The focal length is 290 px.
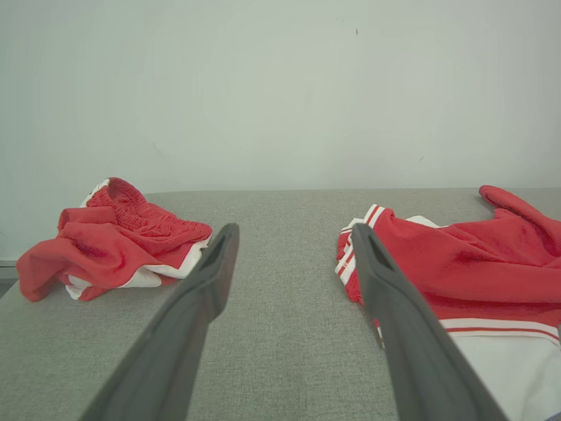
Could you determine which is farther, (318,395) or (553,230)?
(553,230)

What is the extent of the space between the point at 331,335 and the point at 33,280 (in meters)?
0.278

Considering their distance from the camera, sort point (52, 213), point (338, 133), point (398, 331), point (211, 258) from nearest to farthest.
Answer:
point (398, 331) → point (211, 258) → point (338, 133) → point (52, 213)

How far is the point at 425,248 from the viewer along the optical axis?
0.820 feet

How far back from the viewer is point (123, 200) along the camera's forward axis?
38.8 cm

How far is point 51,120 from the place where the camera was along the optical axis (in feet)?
1.792

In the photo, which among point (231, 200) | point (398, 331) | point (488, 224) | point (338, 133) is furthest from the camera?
point (338, 133)

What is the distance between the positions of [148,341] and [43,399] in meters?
0.232

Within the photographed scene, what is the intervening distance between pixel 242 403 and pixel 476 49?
656 mm

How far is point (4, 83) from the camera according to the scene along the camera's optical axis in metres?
0.510

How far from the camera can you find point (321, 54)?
1.633ft

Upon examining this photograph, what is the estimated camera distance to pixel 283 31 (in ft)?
1.570

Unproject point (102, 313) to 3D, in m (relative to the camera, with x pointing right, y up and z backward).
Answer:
(-0.164, -0.096, -0.269)

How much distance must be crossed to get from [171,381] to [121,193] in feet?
1.277

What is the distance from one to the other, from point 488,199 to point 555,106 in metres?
0.360

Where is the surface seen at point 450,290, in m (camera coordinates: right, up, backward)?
(0.147, -0.069, -0.240)

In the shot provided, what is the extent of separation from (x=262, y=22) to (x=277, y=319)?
47.0 centimetres

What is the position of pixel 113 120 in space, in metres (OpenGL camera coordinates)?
(-0.320, 0.172, -0.549)

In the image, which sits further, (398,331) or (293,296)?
(293,296)

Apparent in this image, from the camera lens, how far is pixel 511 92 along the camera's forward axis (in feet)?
1.760

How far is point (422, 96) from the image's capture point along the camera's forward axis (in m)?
0.538

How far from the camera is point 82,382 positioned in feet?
0.714

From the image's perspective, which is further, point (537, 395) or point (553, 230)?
point (553, 230)
